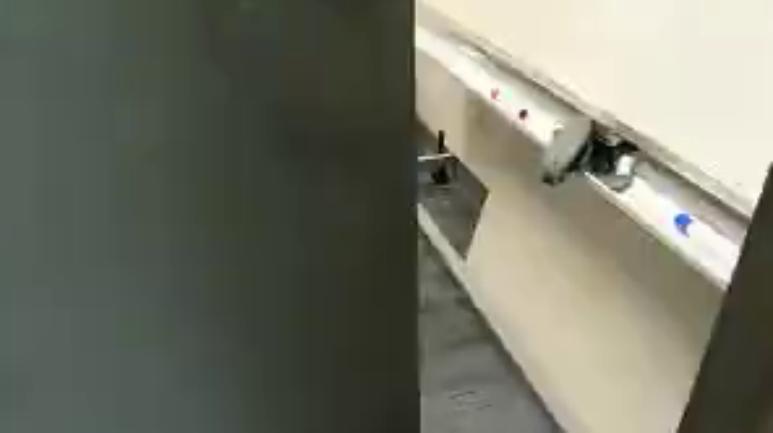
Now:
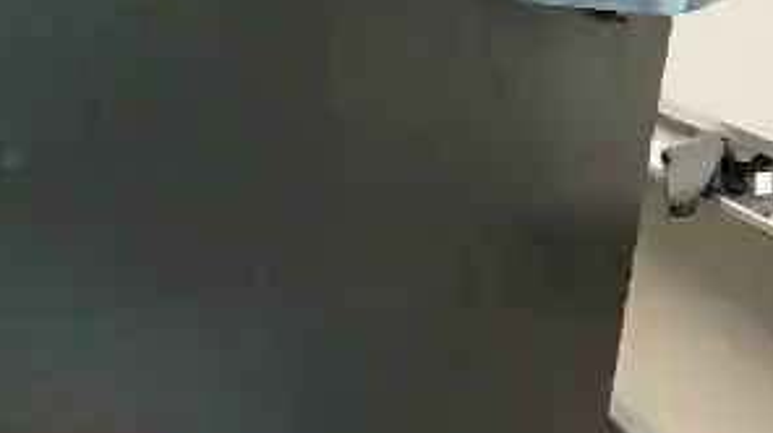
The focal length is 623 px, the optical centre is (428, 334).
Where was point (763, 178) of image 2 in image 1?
[626, 161]
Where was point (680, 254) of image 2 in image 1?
[603, 238]
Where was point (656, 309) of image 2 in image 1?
[584, 288]
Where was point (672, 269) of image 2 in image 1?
[596, 252]
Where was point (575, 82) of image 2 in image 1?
[298, 18]
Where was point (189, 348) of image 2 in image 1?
out of view
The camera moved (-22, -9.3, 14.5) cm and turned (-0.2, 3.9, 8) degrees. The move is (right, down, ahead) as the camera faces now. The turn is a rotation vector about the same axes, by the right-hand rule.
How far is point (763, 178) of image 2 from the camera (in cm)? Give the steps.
Same point in image 1: (626, 161)
Lens distortion: small
With the camera's turn undone = (626, 161) rotated by (0.2, -3.9, -8) degrees = (555, 139)
Disparity in x = 555 − 763 = -208 px
Pixels from centre = 555 − 428 = 127 px
Depth = (focal length × move right − pixels from centre × move ahead) / disparity = (623 × (-22) − 127 × 14.5) / (-208) = (-13706 − 1841.5) / (-208) = -15547.5 / (-208) = 74.7 cm
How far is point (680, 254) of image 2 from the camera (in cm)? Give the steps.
Same point in image 1: (603, 238)
Lens distortion: small
With the camera's turn undone = (603, 238) rotated by (0.2, -3.9, -8) degrees = (543, 217)
Disparity in x = 543 − 680 = -137 px
Pixels from centre = 543 − 428 = 115 px
Depth = (focal length × move right − pixels from centre × move ahead) / disparity = (623 × (-22) − 115 × 14.5) / (-137) = (-13706 − 1667.5) / (-137) = -15373.5 / (-137) = 112.2 cm
